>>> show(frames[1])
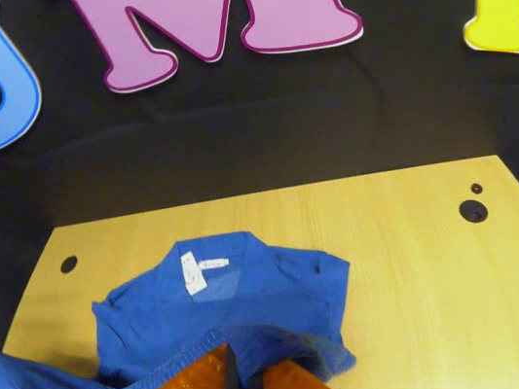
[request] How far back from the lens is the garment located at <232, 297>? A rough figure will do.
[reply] It's roughly 46 cm from the lens.
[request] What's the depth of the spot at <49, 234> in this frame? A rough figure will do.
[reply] Depth: 74 cm.
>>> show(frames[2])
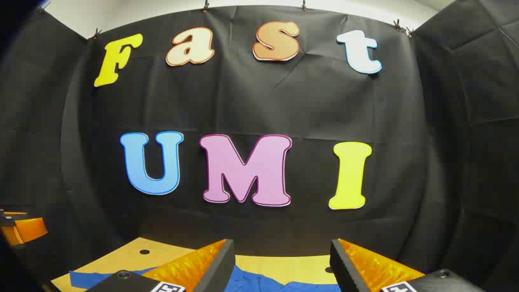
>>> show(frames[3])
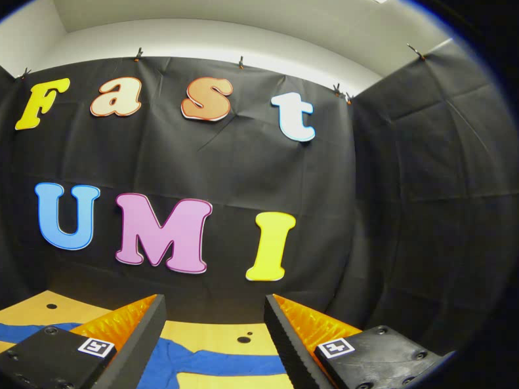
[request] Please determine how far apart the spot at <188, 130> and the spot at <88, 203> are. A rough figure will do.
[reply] Somewhere around 50 cm.
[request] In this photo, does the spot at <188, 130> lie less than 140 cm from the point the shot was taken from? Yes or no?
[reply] yes
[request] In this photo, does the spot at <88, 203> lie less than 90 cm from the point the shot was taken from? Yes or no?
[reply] yes
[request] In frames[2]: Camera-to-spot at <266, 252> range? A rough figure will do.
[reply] I'd estimate 80 cm.
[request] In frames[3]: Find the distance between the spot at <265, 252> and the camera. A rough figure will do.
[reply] I'd say 78 cm.
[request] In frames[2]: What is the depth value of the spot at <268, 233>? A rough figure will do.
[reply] Roughly 79 cm.
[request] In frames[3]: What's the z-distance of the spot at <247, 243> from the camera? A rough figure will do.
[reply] It's roughly 77 cm from the lens.
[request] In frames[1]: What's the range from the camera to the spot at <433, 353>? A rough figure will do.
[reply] It's roughly 31 cm from the lens.
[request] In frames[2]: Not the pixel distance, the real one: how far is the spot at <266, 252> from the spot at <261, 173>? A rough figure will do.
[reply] Close to 43 cm.
